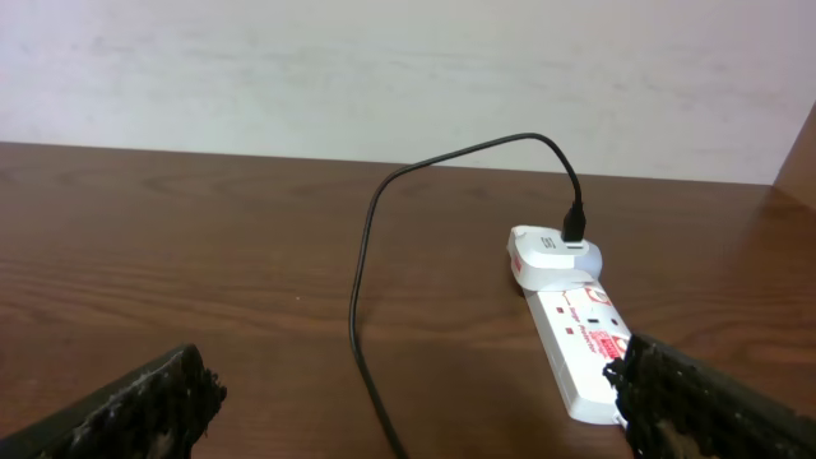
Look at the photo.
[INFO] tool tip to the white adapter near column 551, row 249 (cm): 26.7
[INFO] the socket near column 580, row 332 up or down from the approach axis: down
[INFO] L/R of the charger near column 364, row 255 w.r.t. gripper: left
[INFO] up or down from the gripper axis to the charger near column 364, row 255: down
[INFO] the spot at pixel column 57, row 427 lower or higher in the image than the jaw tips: lower
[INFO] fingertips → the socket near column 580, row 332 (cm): 24.5
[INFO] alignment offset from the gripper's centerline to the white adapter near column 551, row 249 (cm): right 11.7, down 8.3
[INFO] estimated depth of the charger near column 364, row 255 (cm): 36.4
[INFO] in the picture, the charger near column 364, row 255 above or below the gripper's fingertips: above
